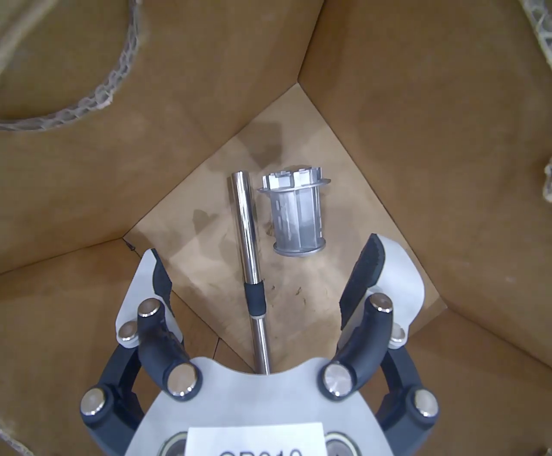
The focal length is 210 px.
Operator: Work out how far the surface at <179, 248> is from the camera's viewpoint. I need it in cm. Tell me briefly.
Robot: About 20.6 cm from the camera.
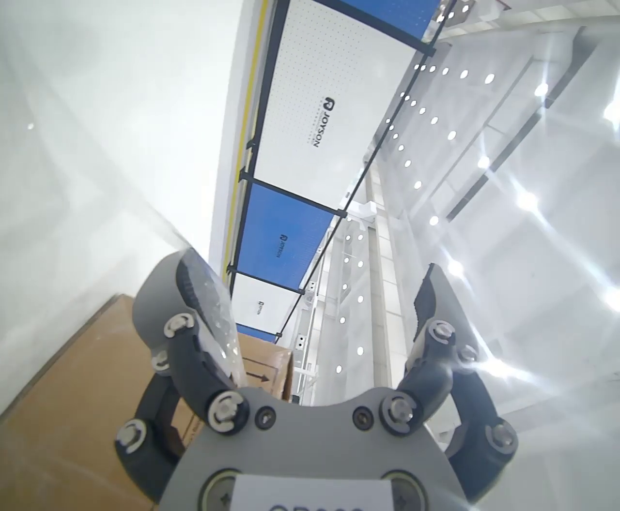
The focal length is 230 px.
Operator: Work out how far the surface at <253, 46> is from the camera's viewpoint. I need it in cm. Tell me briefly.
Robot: About 144.6 cm from the camera.
